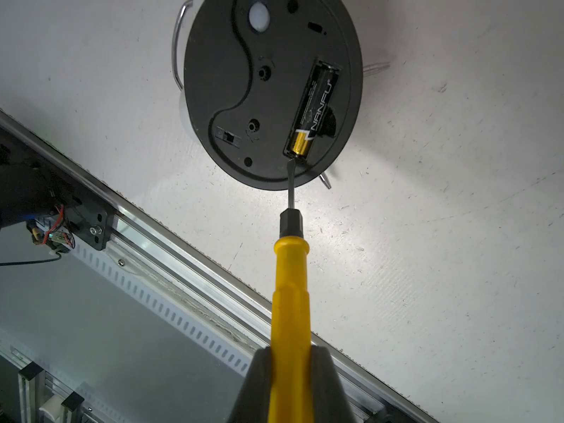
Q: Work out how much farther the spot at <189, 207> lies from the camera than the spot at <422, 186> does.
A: Around 6.2 cm
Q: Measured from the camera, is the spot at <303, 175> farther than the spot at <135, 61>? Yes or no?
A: No
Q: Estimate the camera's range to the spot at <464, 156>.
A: Around 18.1 cm
